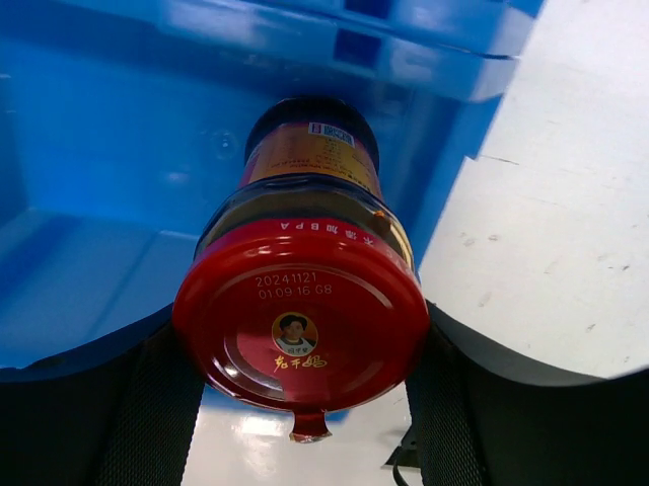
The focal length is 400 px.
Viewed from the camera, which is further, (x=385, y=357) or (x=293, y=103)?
(x=293, y=103)

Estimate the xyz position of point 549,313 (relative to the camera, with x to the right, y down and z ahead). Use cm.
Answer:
(16.6, 4.8, 29.1)

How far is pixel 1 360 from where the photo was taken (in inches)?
6.11

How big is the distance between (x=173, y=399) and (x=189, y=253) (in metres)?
0.145

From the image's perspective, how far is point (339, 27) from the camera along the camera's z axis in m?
0.091

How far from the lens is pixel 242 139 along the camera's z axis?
0.704 ft

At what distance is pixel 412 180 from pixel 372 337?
0.127m

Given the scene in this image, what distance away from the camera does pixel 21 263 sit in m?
0.198

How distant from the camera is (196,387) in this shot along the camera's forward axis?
0.393ft

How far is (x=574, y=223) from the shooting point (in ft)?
0.818

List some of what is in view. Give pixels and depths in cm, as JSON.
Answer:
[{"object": "red-capped dark jar", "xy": [301, 304], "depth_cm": 8.8}]

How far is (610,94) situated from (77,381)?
0.853 ft

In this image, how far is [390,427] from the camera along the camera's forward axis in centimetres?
35.9

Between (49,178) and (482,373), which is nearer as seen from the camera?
(482,373)

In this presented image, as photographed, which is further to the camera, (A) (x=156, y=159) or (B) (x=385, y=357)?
(A) (x=156, y=159)

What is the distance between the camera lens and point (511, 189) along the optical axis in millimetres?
237

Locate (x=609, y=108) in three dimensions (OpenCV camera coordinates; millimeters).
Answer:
(153, -75, 211)

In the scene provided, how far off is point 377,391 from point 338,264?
0.149 ft
